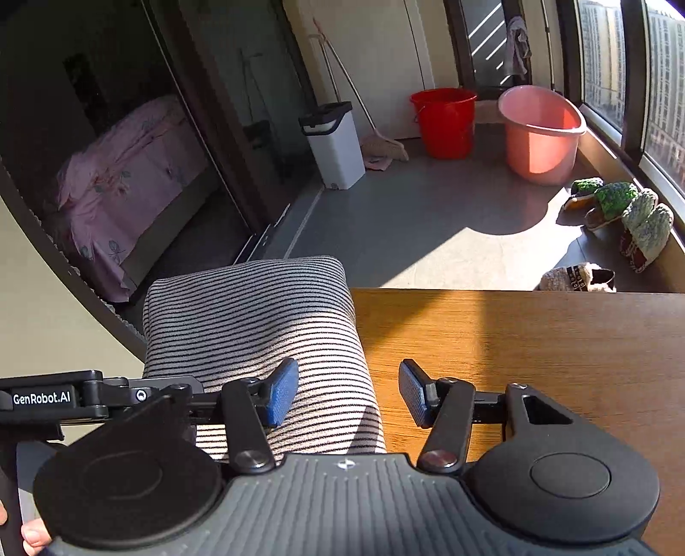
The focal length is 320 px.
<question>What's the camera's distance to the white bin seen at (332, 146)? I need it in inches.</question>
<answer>About 50.9in from the camera.</answer>
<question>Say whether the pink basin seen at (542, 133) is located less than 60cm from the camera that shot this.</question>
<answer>No</answer>
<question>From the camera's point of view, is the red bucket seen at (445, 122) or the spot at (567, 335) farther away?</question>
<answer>The red bucket seen at (445, 122) is the more distant one.</answer>
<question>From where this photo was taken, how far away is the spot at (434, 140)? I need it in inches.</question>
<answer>55.0in from the camera.</answer>
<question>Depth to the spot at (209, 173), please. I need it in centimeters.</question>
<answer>Approximately 165.4cm.</answer>
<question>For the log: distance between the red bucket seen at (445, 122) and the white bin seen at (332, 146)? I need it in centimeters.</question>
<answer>54.4cm or so.</answer>
